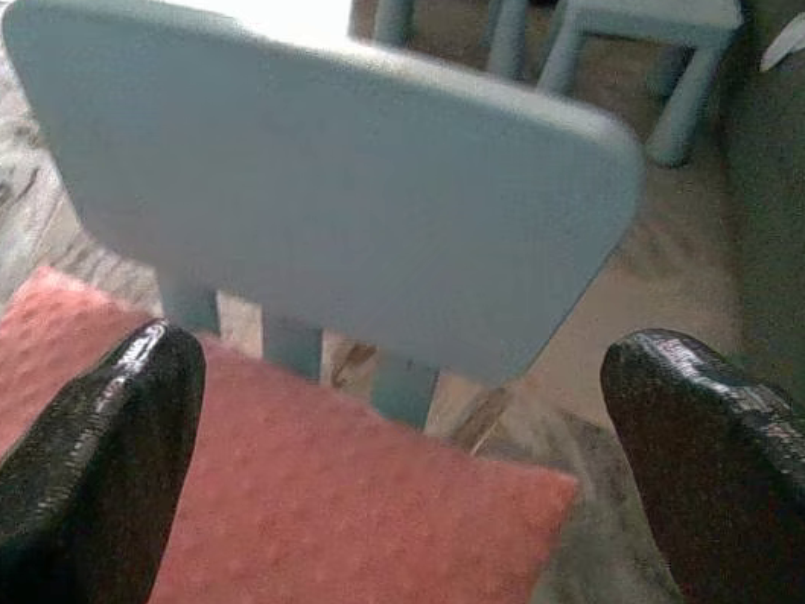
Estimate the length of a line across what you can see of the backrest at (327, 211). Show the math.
True size ≈ 34.8 cm
Opposite edges: (42, 124), (581, 290)
Apparent size = √((581 − 42)² + (290 − 124)²) = 564 px
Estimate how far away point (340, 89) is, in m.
0.307
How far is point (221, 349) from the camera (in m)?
0.419
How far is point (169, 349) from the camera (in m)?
0.088
